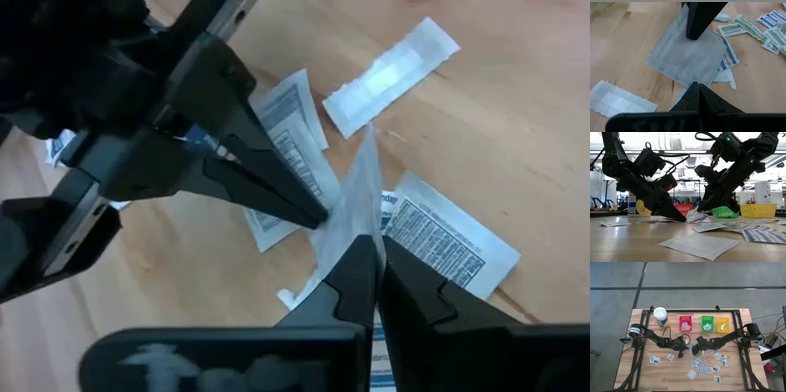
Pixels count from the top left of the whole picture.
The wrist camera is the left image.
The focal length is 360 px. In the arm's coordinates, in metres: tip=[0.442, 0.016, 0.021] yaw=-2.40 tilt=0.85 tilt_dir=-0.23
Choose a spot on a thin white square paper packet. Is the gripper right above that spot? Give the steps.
Thin white square paper packet: pixel (352, 206)
Spot straight below the gripper: (414, 264)
Offset right in the picture: about -0.022 m
Offset up in the picture: about 0.023 m
Picture right, in the arm's axes = (cos(yaw), sin(yaw)) = (cos(-2.40), sin(-2.40)) = (-0.737, -0.675)
Picture up, in the arm's axes = (-sin(yaw), cos(yaw)) = (0.675, -0.737)
Move = offset right * picture right + offset up * picture up = -0.022 * (-0.737, -0.675) + 0.023 * (0.675, -0.737) = (0.032, -0.002) m
Target = tip + move = (0.442, 0.016) + (0.032, -0.002) = (0.474, 0.014) m
Length of the move = sqrt(0.032^2 + (-0.002)^2) = 0.032 m
Lined up (within 0.02 m)? 0.032 >= 0.02, so no
